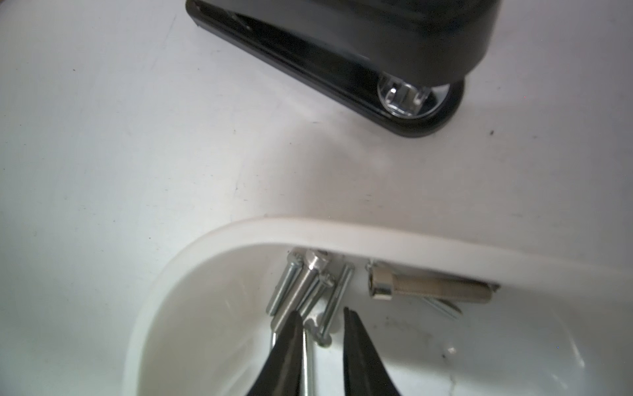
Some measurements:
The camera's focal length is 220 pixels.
In the photo, does the screw at (295, 260) appear to the left of the hand?
A: Yes
B: No
A
State the up/down offset of the screw at (295, 260) from the gripper's pointing line in the gripper frame.
Up by 1.3 cm.
Is the gripper going to be short of the screw at (295, 260) even after moving 5 cm in the direction it points?
A: Yes
B: No
B
